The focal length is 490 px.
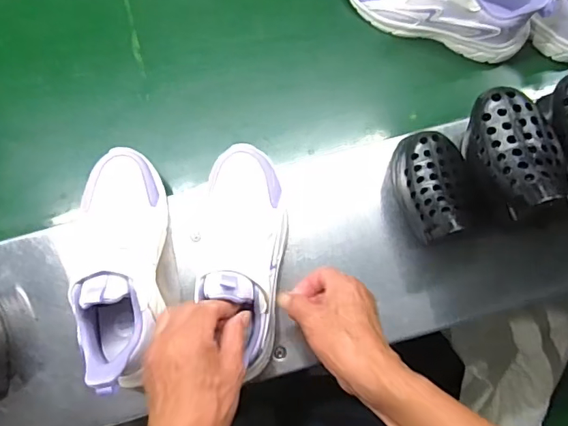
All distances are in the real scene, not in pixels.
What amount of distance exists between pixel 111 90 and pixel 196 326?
37.7 centimetres

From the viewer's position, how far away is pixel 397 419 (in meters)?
0.381

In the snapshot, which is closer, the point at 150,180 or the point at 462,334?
the point at 150,180

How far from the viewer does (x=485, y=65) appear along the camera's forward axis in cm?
64.8

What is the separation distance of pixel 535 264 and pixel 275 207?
1.068 feet

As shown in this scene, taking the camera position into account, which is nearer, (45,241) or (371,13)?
(45,241)

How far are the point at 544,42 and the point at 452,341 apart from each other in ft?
2.241

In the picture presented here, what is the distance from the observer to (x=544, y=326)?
110.8 cm

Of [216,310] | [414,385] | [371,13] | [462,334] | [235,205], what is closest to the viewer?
[414,385]

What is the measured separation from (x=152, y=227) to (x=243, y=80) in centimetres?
23.4

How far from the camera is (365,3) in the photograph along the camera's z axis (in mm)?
627

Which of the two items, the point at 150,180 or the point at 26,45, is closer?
the point at 150,180

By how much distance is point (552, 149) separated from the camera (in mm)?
453

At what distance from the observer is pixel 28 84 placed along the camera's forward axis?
628 mm

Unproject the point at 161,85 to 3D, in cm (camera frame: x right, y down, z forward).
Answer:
(-16.1, -16.9, 63.2)

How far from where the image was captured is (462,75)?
64.8cm

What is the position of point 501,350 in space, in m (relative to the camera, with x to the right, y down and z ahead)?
(0.512, 0.323, 1.160)

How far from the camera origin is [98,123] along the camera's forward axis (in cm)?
62.0

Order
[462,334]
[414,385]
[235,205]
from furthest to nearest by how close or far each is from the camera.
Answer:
1. [462,334]
2. [235,205]
3. [414,385]

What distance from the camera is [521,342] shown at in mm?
1140

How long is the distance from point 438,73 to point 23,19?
1.843 ft

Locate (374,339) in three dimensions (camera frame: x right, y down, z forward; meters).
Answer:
(0.076, 0.105, 0.409)

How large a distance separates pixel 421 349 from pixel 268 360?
25.49 inches
